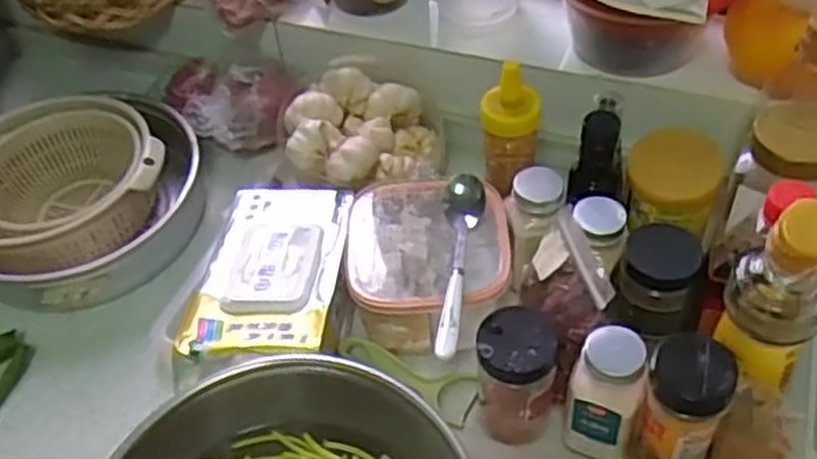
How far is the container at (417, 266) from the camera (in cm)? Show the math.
Opposite edges: (428, 179), (428, 352)
Physical size parallel to the image plane ≈ 15.2 cm
Apparent size = 352 - 179 = 173 px
Focal length ≈ 800 px
Depth = focal length × physical size / apparent size = 800 × 15.2 / 173 = 70.3 cm
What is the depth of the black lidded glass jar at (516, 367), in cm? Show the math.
Opposite edges: (517, 305), (517, 444)
Physical size parallel to the image plane ≈ 10.8 cm
Apparent size = 444 - 305 = 139 px
Depth = focal length × physical size / apparent size = 800 × 10.8 / 139 = 62.2 cm
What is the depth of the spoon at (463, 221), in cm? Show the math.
Opposite edges: (466, 173), (453, 355)
Physical size parallel to the image plane ≈ 14.6 cm
Apparent size = √((466 - 453)² + (355 - 173)²) = 182 px
Depth = focal length × physical size / apparent size = 800 × 14.6 / 182 = 64.2 cm
